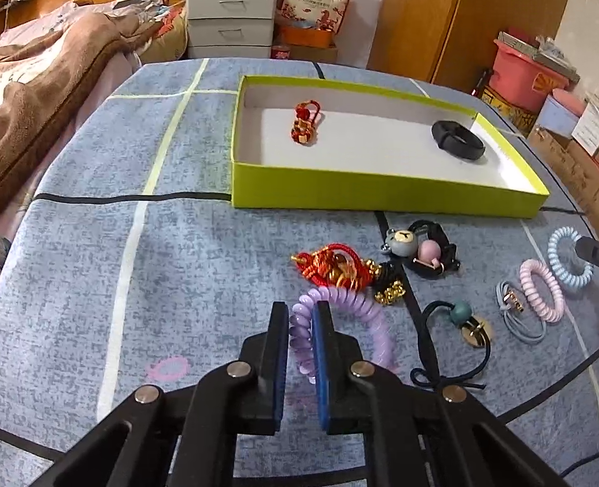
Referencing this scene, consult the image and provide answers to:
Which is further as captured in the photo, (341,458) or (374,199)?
(374,199)

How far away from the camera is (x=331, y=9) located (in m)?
1.208

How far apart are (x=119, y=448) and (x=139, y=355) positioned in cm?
7.7

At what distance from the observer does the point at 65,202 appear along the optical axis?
0.161 m

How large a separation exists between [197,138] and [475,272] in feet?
0.767

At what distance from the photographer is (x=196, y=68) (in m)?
0.327

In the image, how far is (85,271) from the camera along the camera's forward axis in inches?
5.33

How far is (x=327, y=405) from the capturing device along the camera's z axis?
2.72 inches

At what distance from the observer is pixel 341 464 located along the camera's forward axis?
99mm

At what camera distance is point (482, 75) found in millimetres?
871

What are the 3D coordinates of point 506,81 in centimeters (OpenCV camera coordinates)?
(76.4, -58.7, 78.9)

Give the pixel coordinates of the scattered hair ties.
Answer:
(429, 252)

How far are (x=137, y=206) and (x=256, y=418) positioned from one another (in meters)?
0.157

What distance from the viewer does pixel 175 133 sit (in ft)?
0.740

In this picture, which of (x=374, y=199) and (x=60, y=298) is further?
(x=374, y=199)

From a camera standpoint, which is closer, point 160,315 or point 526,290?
point 160,315

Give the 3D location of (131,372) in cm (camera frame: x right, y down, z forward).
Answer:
(-7.6, 5.9, 11.2)

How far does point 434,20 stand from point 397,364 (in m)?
1.232
